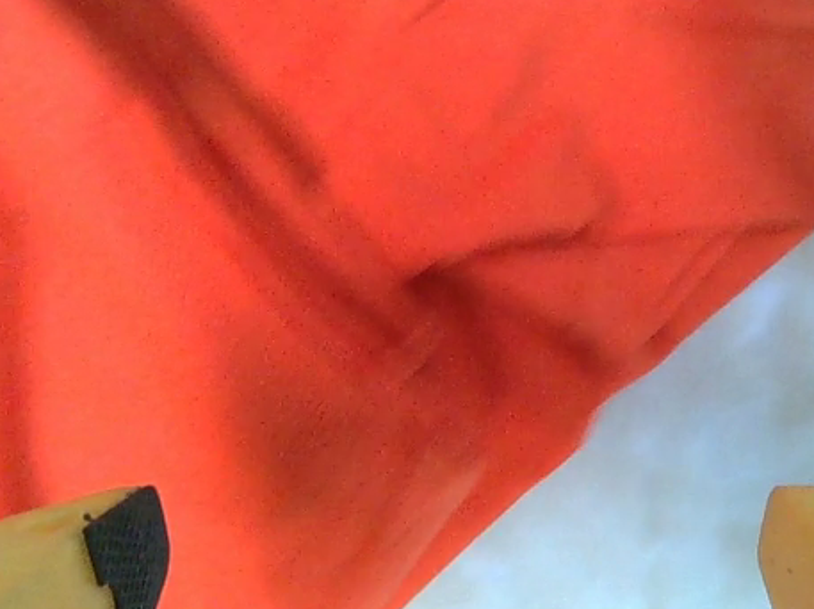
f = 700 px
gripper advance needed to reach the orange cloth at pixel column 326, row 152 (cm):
7.1
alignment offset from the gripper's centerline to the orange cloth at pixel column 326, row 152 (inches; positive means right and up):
-1.1, 1.2
